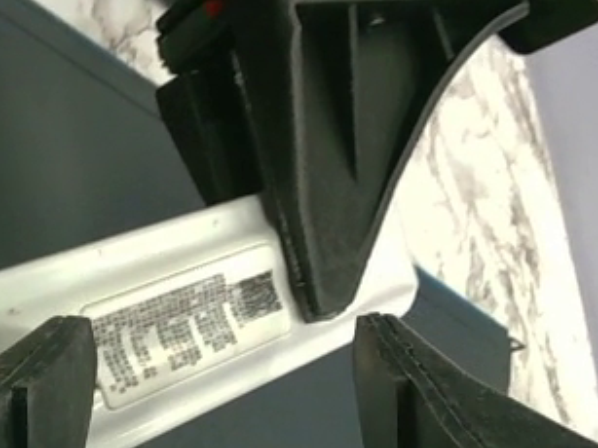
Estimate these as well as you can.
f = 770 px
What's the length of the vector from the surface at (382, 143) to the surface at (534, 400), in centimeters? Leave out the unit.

52.2

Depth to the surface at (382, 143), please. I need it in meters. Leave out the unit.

0.214

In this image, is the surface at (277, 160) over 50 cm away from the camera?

no

